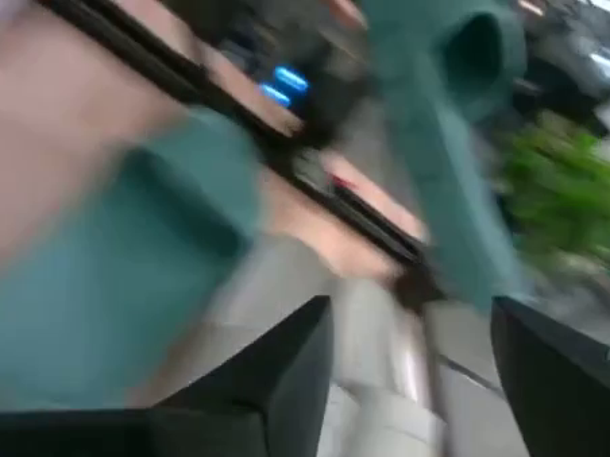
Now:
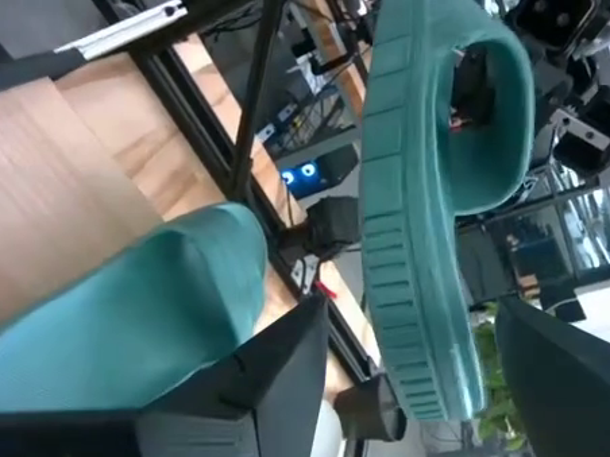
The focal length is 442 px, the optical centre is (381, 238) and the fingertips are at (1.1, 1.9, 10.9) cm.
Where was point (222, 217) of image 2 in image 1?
[196, 129]
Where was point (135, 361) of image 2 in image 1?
[146, 288]
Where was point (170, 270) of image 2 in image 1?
[153, 192]
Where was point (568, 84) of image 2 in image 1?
out of view
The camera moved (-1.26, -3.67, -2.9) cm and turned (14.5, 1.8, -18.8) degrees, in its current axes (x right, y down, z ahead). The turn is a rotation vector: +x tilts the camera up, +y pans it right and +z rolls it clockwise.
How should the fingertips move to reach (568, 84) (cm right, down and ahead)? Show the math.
In image 1: out of view, so can't triangulate
Estimated depth ~ 28.1 cm
Right of the camera ~ 12.0 cm
Down from the camera ~ -9.9 cm
Offset = (right, down, depth) - fingertips = (12.0, -9.9, 28.1) - (1.1, 1.9, 10.9) = (10.9, -11.8, 17.2) cm
Between the fingers? no
